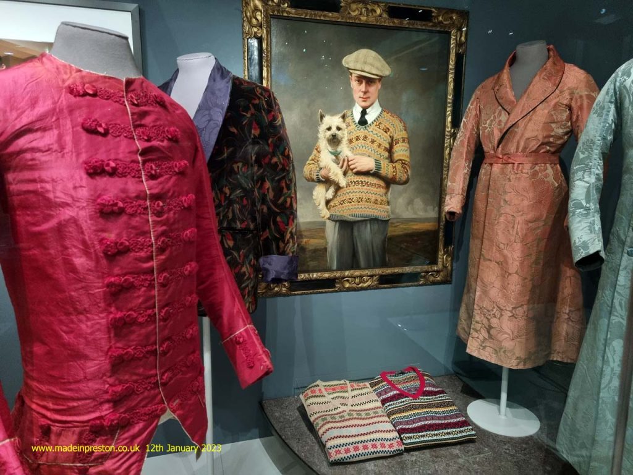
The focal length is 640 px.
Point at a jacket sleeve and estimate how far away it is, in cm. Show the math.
Pixel: (223, 289)
Opposite edges: (196, 137), (250, 383)
Size in the image = sqrt((250 - 196)**2 + (383 - 137)**2) = 252 px
Physical size ~ 53.6 cm
Distance = focal length * physical size / size in the image = 640 * 53.6 / 252 = 136.1 cm
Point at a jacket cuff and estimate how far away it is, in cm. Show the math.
Pixel: (248, 356)
Opposite edges: (238, 330), (257, 380)
Size in the image = sqrt((257 - 238)**2 + (380 - 330)**2) = 53 px
Physical size ~ 11.5 cm
Distance = focal length * physical size / size in the image = 640 * 11.5 / 53 = 138.9 cm
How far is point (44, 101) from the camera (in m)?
1.132
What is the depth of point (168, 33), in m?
1.872
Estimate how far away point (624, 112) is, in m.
1.551
